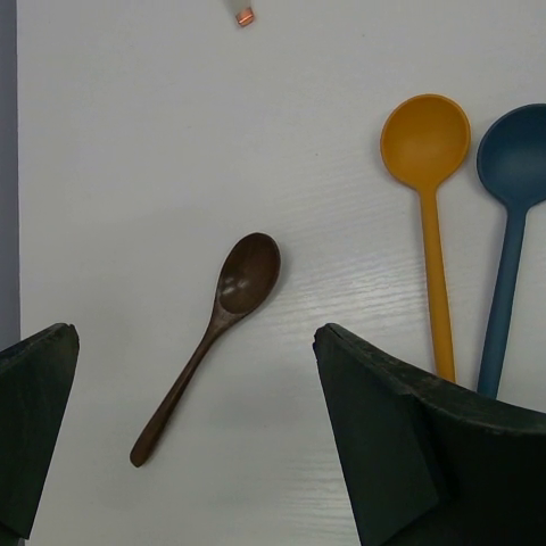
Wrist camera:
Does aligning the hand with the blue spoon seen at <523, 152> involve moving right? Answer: yes
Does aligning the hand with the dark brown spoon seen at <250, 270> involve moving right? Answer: yes
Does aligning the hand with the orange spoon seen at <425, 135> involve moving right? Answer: yes
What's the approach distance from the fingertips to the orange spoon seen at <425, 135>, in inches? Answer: about 4.6in
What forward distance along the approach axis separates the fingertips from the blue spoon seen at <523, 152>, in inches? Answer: about 3.7in
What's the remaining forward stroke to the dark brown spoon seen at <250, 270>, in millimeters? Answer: about 78mm
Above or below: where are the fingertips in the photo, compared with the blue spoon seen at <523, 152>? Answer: below
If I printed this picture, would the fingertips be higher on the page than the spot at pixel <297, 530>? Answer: yes
